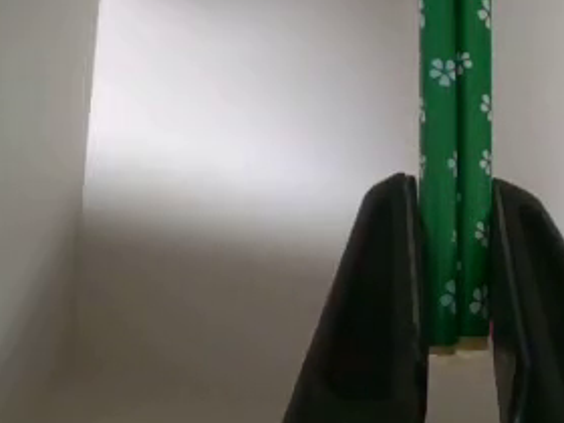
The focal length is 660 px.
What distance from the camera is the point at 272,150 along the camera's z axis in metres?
0.238

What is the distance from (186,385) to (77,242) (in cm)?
6.8

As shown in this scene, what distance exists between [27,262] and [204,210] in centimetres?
6.1

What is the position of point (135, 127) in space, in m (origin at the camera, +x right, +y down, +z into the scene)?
(-0.049, -0.029, 0.236)

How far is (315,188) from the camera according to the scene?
24.1cm

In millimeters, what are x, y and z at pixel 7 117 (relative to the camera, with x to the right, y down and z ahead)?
(-68, -23, 177)

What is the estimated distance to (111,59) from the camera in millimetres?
227

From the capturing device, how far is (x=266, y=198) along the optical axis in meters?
0.244

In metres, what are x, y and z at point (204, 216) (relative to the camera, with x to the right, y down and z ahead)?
(-0.027, 0.002, 0.247)

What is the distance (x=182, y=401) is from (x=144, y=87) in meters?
0.116

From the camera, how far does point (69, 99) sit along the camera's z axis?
215 mm

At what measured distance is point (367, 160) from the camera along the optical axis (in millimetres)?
235

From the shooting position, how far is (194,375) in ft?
0.864

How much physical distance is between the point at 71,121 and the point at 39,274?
50 millimetres

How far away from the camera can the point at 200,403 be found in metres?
0.254

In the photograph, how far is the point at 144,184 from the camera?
0.244 meters

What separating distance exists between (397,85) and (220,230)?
0.084 metres

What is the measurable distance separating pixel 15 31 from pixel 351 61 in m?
0.103
